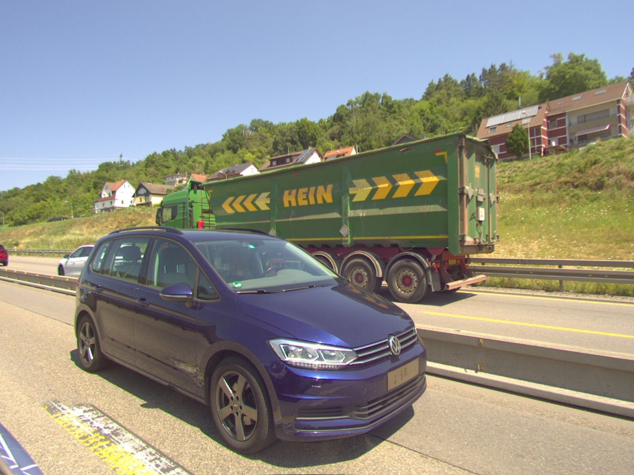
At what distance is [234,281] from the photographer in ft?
17.2

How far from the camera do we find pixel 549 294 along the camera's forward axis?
33.2 ft

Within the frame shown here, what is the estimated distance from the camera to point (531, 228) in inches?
383

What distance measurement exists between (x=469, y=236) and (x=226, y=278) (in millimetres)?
5553

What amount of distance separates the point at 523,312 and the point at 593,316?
1.15 m

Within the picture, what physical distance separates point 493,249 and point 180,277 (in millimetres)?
6062

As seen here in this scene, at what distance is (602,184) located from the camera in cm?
3012

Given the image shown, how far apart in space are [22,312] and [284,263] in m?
7.52

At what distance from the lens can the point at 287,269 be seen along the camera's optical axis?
15.0 ft

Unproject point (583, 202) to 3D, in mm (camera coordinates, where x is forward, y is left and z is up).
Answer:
(28945, -19280, 2493)

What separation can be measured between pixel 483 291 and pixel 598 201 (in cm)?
2430

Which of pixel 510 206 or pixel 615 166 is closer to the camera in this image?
pixel 510 206

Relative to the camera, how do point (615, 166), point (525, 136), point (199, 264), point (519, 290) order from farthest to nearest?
point (615, 166) > point (519, 290) > point (525, 136) > point (199, 264)

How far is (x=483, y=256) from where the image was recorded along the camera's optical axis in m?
8.74

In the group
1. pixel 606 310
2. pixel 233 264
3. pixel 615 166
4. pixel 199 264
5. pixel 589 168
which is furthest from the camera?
pixel 589 168

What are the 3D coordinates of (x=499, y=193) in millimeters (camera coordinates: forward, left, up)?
(8073, -3701, 862)

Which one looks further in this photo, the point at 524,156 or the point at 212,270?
the point at 524,156

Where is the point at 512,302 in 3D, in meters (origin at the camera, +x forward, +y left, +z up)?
(9.12, -4.47, -1.45)

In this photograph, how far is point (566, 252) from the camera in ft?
60.4

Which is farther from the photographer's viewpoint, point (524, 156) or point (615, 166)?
point (615, 166)

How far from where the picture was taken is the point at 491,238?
813 cm

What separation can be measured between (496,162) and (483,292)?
147 inches

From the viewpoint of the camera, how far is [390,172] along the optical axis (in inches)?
383
